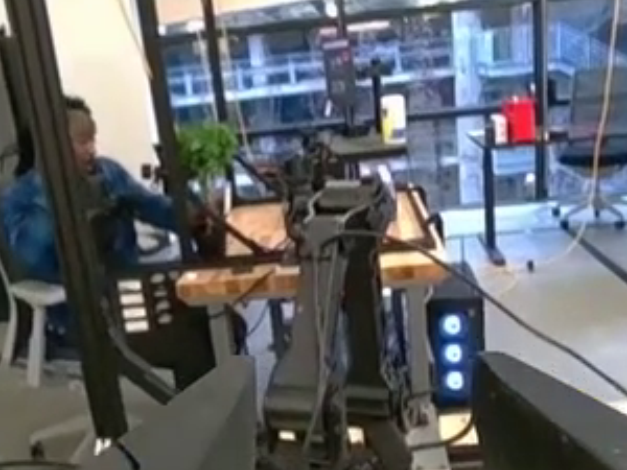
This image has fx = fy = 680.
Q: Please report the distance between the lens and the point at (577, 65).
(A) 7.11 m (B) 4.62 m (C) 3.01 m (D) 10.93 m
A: B
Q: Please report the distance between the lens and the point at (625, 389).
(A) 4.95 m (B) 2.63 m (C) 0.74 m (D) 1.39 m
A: B
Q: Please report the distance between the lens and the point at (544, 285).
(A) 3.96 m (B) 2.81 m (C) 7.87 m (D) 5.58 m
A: A
